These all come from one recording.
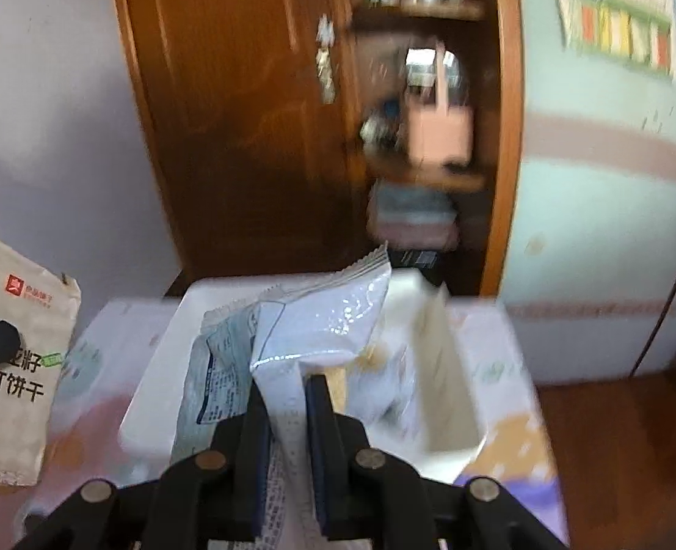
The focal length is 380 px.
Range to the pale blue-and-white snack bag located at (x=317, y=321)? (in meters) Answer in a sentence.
It's about 0.120m away.
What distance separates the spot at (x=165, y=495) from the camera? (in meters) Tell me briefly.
0.059m.
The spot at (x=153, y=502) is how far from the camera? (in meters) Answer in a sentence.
The depth is 0.056m.
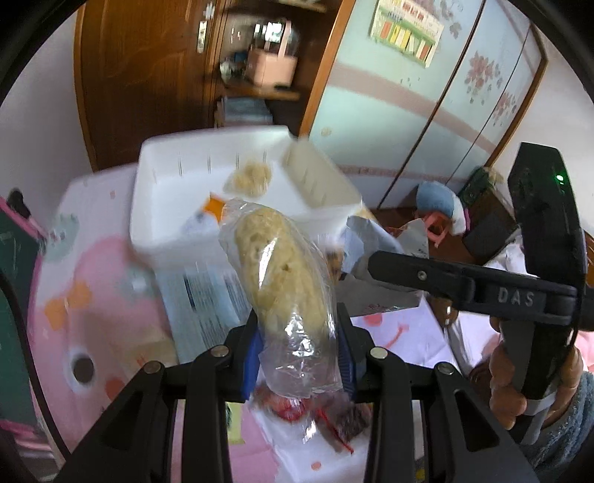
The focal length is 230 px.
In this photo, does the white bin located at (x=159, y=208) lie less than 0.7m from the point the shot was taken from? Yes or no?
Yes.
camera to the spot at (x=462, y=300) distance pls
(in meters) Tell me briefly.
0.080m or so.
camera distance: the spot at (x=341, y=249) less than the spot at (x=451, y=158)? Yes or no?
Yes.
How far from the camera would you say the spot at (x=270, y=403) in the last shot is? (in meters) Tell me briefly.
Roughly 0.199m from the viewpoint.
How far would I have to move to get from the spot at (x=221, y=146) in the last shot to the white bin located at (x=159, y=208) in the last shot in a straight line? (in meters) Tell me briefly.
Roughly 0.164m in a straight line.
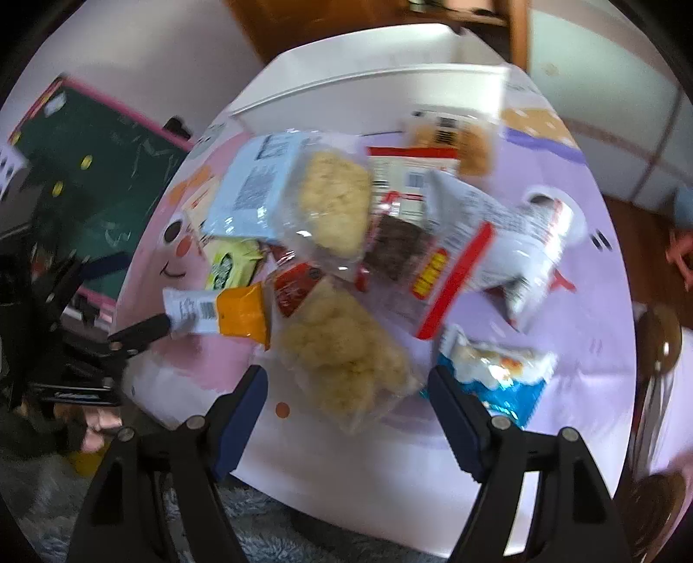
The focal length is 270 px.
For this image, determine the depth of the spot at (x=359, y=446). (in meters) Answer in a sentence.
I'd estimate 0.161m.
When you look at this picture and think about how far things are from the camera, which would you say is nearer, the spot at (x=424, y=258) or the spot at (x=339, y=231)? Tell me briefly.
the spot at (x=424, y=258)
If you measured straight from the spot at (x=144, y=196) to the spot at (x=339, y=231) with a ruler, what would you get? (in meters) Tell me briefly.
About 0.665m, straight-line.
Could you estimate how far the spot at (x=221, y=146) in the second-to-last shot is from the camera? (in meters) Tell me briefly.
Depth: 0.389m.
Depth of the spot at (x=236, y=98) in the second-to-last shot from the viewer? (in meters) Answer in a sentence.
I'd say 1.100m.
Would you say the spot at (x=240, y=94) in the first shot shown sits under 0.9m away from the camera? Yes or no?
No.
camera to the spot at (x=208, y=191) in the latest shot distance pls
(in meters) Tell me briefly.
About 0.234m.
